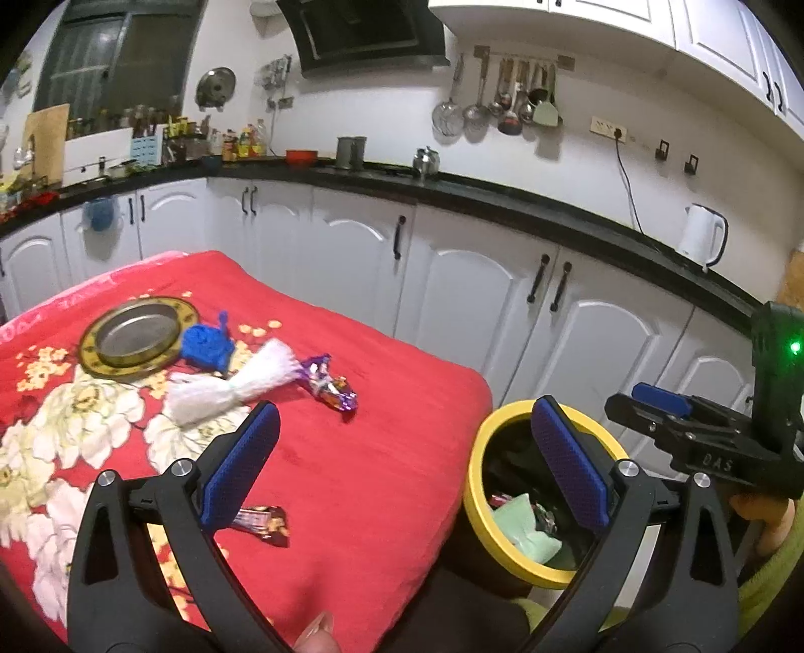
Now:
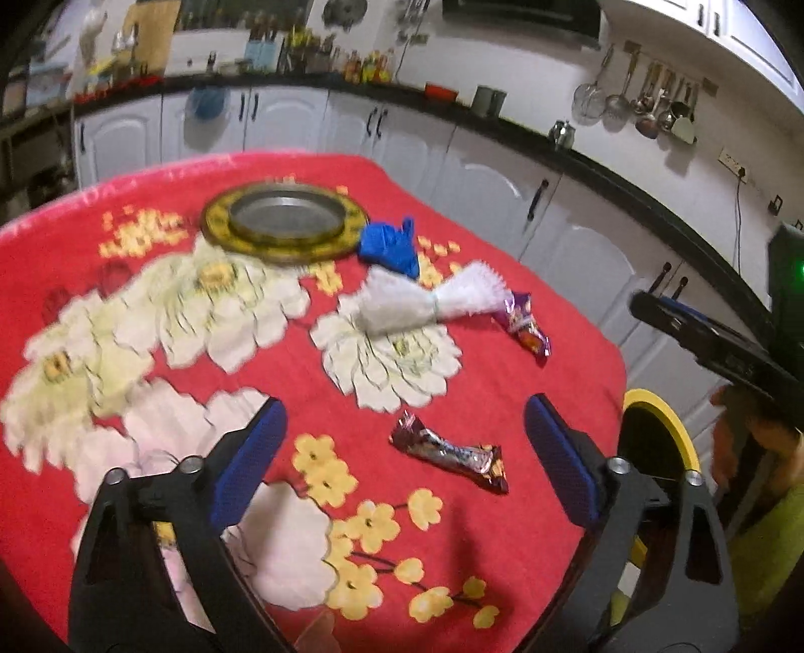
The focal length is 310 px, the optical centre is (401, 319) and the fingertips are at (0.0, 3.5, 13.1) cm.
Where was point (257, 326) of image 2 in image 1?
[110, 433]
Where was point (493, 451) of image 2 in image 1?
[268, 511]
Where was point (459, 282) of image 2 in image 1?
[254, 364]
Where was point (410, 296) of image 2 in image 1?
[203, 390]
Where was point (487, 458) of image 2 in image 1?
[263, 517]
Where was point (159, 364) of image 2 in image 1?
[57, 468]
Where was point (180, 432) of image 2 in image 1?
[74, 512]
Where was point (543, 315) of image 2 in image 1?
[362, 366]
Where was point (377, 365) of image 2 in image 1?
[185, 451]
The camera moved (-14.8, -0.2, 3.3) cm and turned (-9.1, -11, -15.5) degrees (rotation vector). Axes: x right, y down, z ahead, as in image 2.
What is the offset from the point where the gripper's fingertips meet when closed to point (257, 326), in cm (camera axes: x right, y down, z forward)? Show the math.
Same point in image 1: (110, 433)
Lens distortion: too large to triangulate
Depth ≈ 20.5 cm
Right of the camera ≈ -10.4 cm
Down from the camera ≈ 0.5 cm
Offset = (right, down, depth) − fingertips = (-10.4, 0.5, 20.5) − (0.0, 3.5, 13.1) = (-10.4, -3.0, 7.4) cm
Between the fingers? no
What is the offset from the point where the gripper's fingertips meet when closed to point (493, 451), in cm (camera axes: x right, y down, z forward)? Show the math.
Same point in image 1: (268, 511)
Lens distortion: too large to triangulate
Depth ≈ 17.8 cm
Right of the camera ≈ 5.8 cm
Down from the camera ≈ 8.4 cm
Offset = (right, down, depth) − fingertips = (5.8, 8.4, 17.8) − (0.0, 3.5, 13.1) = (5.8, 4.9, 4.7) cm
Between the fingers? no
